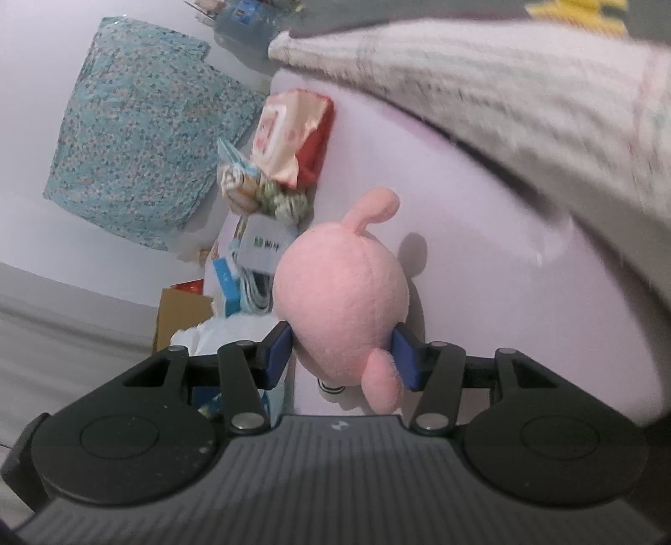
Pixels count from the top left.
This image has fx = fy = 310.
Q: Estimate how far from the lens the plush at column 340, row 302 is. In m, please. Number only.
A: 0.12
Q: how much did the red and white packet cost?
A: Can't tell the price from a photo.
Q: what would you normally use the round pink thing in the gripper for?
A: It looks like a soft toy, so it's normally for playing with or cuddling.
Q: What's the camera's distance to pixel column 89, row 237 in m? Number only.
A: 1.50
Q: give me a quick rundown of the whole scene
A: A black gripper with blue-tipped fingers is holding a pink plush toy over a pale pinkish surface. Behind it there's a clutter of small packages, a cardboard box and a white cable, with a teal floral fabric item further back. A striped, off-white woven cloth runs along the upper right.
Q: Checking: how far is pixel column 150, row 255 from my camera right now in m? Number only.
A: 1.72
Q: Would you say the teal patterned pillow at column 139, row 134 lies more than 2 m from where the camera is?
A: No.
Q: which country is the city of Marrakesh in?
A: Marrakesh is in Morocco.
